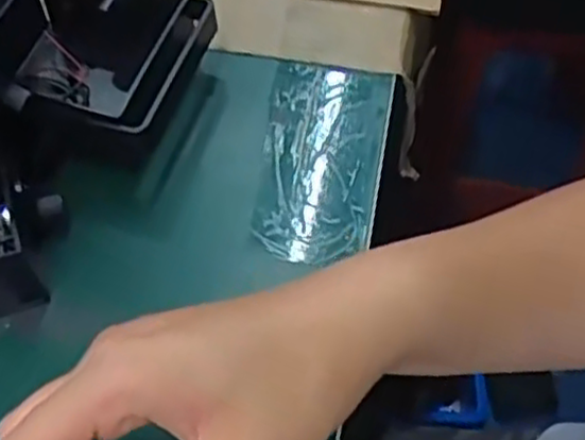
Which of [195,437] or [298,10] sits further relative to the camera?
[298,10]

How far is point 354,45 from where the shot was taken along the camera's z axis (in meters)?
0.41

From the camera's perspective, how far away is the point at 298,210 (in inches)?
14.09

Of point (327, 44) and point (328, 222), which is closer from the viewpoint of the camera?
point (328, 222)

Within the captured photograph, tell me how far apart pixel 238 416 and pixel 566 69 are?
91.3cm

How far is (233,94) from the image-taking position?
405 mm

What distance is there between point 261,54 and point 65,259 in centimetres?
15.1

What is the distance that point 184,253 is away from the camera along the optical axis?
13.98 inches

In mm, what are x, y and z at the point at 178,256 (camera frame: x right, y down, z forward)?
(-52, 17, 354)

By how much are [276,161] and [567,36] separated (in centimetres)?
65.6

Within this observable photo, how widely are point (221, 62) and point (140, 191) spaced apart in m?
0.09

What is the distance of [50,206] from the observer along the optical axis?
345mm

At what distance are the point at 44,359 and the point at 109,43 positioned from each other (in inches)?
6.74

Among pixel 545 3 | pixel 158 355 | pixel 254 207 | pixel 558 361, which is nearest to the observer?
pixel 158 355

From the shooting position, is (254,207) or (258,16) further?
(258,16)

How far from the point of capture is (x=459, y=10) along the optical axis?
0.90 metres

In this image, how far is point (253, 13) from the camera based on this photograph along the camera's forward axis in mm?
420

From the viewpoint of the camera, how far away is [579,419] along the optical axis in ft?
1.61

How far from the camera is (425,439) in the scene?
476 mm

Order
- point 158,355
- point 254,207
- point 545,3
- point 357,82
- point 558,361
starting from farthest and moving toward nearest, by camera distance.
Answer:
point 545,3
point 357,82
point 254,207
point 558,361
point 158,355

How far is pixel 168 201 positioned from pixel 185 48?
3.39 inches

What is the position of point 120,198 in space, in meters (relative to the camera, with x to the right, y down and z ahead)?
(-0.082, -0.010, 0.371)

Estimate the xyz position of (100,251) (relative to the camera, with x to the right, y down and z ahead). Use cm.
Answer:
(-8.7, 1.4, 35.2)
